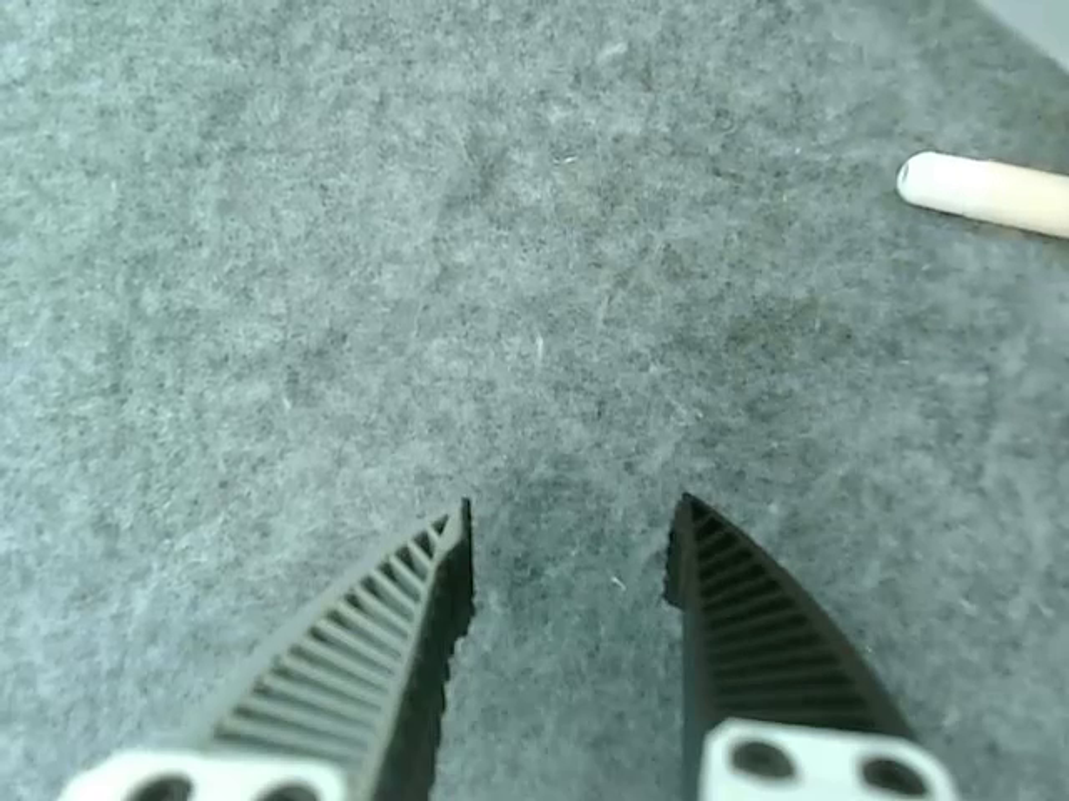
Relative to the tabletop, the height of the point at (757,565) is 39 mm.
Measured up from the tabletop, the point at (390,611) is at 48 mm.
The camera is 154 mm above the tabletop.
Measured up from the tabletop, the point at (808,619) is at 50 mm.
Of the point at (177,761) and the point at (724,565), the point at (724,565) is lower.
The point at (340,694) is 62 mm above the tabletop.
